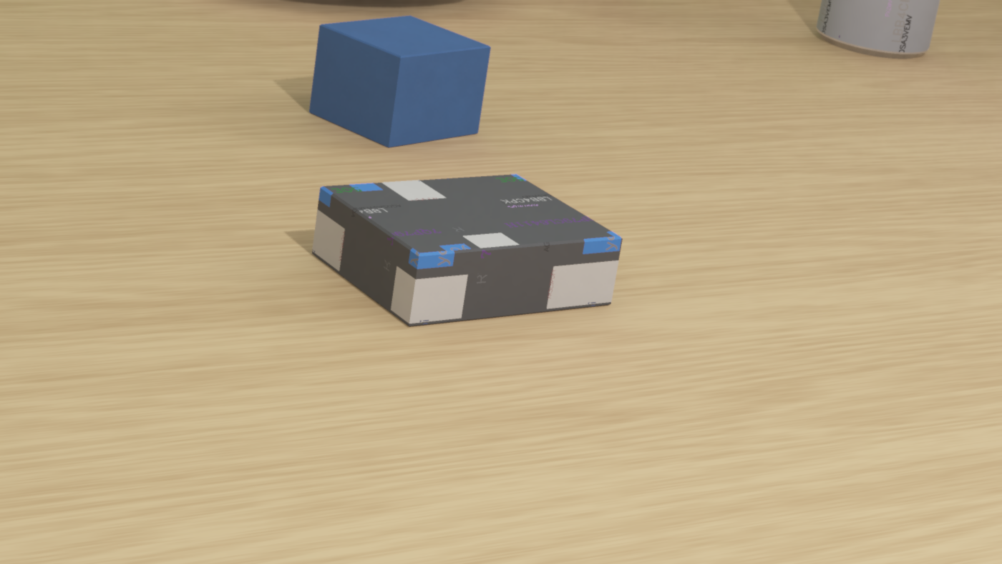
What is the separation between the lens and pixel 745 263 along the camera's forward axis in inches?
32.42

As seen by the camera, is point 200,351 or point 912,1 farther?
point 912,1

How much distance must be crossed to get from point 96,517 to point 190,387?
9.1 cm

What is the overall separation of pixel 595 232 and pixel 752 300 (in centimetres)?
7.5

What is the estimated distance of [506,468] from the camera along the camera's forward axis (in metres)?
0.619

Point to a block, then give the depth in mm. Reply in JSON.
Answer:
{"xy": [399, 80], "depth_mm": 885}

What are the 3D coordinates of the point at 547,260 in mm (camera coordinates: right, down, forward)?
(16, -8, 732)

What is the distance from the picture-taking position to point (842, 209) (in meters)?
0.910

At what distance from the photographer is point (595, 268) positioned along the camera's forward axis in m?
0.747

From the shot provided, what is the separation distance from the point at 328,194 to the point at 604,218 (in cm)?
14.6

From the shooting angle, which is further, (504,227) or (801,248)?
(801,248)

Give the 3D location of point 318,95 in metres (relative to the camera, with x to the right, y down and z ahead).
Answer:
(-0.080, -0.082, 0.920)

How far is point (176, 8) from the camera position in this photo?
1.063m

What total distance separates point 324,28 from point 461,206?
0.619 feet

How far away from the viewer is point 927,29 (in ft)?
3.933

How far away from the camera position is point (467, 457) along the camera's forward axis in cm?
62.2

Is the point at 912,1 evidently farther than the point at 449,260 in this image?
Yes

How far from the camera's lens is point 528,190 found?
78.2 cm
